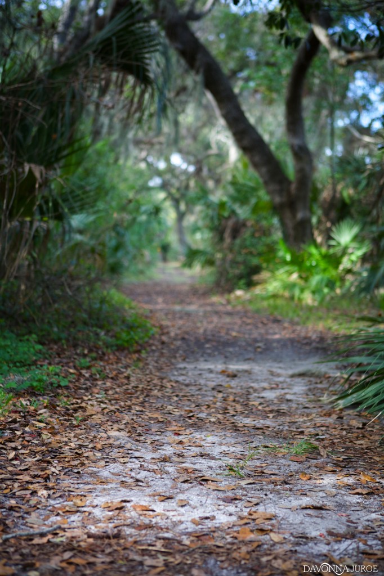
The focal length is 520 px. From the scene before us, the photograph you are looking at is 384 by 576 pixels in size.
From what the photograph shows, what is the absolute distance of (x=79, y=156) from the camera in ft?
20.9

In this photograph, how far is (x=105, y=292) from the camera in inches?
356

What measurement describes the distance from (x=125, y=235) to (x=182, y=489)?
10181 mm

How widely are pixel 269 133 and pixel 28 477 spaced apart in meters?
16.8

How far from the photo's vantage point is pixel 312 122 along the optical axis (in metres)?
16.7

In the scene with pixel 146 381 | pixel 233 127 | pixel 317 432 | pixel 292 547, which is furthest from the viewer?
pixel 233 127

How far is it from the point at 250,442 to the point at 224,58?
15.1 metres

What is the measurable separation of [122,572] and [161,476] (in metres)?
0.95

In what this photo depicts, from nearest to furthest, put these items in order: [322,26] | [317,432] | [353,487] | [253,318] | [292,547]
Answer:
[292,547] < [353,487] < [317,432] < [322,26] < [253,318]

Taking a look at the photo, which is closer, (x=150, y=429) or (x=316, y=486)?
(x=316, y=486)

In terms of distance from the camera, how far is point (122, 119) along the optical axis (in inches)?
298

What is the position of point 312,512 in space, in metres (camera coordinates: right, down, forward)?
(0.62, 1.16, 2.70)

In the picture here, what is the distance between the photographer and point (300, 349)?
22.9 feet

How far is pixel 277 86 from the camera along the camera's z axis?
13.6 metres

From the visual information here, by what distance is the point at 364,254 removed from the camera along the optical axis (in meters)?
10.4

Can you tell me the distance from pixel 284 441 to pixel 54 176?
122 inches

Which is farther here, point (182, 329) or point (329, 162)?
point (329, 162)

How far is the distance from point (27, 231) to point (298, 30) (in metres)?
8.59

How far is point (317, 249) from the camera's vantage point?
11102 mm

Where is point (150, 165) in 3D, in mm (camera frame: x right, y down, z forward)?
(-1753, -5116, 21828)

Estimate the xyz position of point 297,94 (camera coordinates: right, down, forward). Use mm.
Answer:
(2215, -4058, 10961)

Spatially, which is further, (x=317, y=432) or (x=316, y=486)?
(x=317, y=432)

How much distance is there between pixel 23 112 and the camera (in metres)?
5.07
